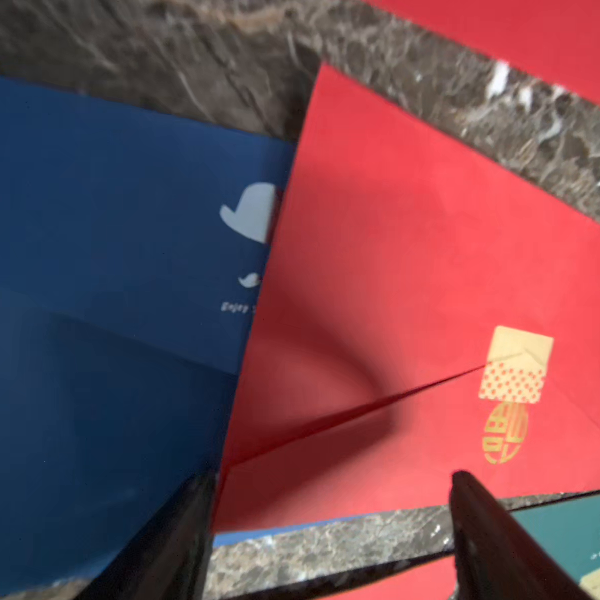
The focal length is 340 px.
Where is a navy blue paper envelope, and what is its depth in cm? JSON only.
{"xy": [72, 198], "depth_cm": 7.2}
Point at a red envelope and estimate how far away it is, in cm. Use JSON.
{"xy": [426, 251], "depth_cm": 10.7}
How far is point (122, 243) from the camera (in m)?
0.077
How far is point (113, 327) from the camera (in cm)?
8.0
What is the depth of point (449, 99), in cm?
10.4
